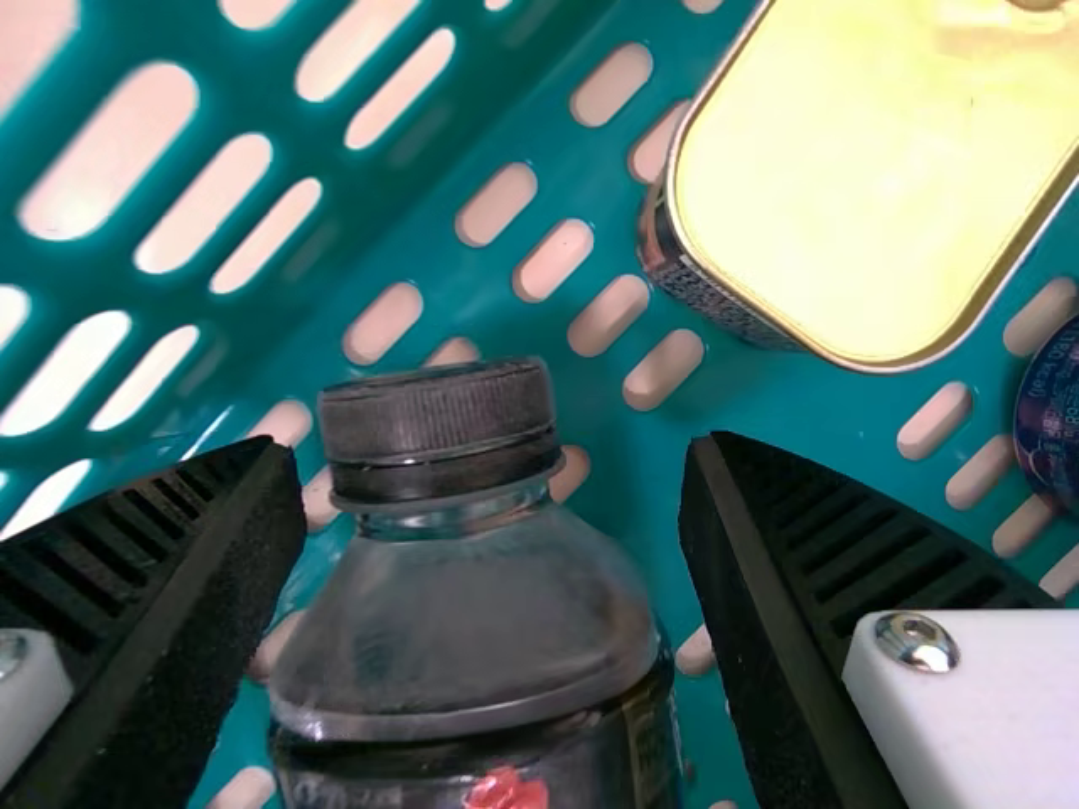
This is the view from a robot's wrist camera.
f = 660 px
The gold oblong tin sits 103 mm from the camera.
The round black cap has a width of 19 mm.
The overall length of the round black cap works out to 37 mm.
